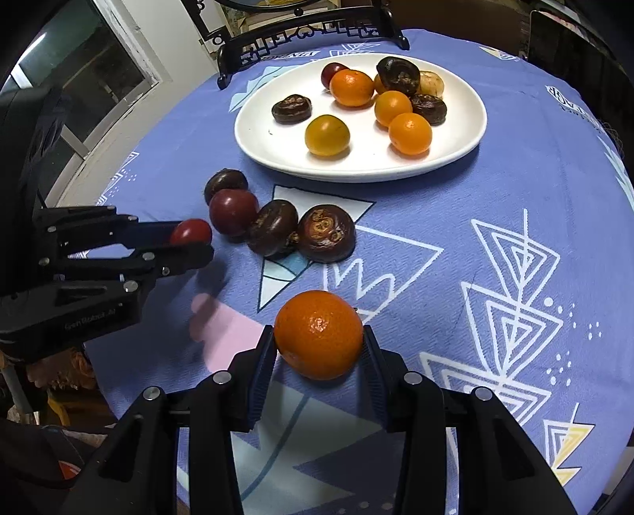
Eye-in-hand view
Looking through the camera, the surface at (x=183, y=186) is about 253 mm away.
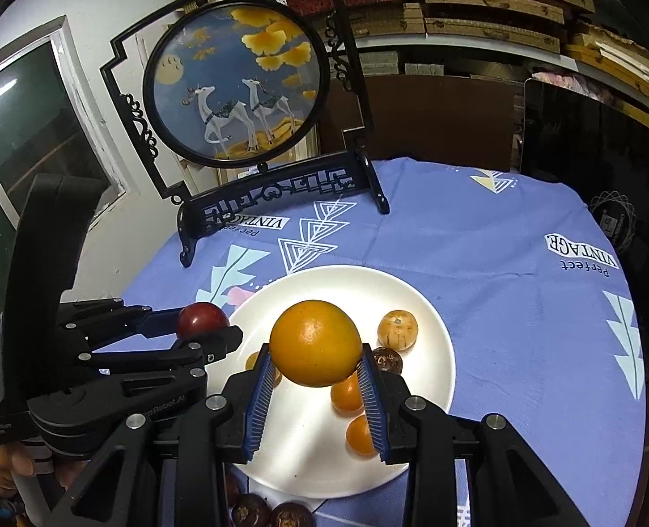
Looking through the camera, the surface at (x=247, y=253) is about 453 mm away.
